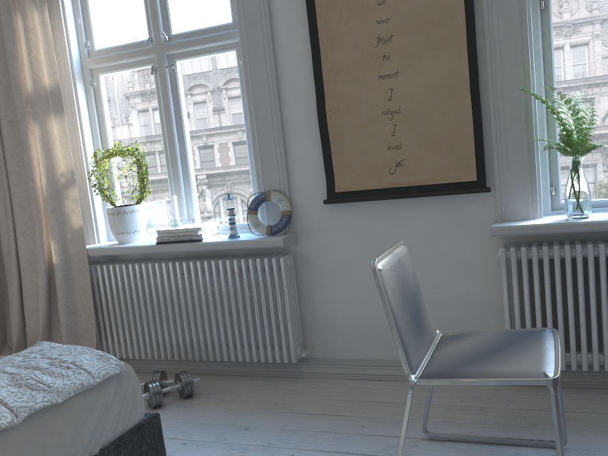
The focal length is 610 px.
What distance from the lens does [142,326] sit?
11.3 ft

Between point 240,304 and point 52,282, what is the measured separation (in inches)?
45.0

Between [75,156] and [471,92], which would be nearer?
[471,92]

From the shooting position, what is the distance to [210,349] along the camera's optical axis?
128 inches

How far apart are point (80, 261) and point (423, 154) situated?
1.96 metres

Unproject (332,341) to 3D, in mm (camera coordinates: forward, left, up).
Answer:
(3136, -146, -582)

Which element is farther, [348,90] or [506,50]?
[348,90]

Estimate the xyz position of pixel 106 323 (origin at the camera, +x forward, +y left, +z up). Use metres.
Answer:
(3.48, 1.11, -0.54)

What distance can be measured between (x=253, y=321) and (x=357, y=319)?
54cm

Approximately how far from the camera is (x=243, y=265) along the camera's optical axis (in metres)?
3.10

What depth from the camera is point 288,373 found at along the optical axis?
3.21 m

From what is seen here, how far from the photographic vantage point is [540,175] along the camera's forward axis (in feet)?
8.71

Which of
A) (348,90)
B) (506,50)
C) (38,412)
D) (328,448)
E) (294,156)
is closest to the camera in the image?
(38,412)

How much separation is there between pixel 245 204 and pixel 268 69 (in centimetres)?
74

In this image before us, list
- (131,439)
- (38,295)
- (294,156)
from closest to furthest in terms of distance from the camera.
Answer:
(131,439) < (294,156) < (38,295)

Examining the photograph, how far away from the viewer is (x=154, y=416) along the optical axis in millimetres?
2079

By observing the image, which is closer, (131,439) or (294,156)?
(131,439)

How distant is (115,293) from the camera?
11.2 feet

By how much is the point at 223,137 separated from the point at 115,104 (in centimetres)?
72

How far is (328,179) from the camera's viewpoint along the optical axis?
299cm

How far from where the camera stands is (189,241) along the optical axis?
125 inches

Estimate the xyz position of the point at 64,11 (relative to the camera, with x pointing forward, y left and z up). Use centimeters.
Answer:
(345, 133, 120)

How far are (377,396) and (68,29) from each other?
2.59 metres
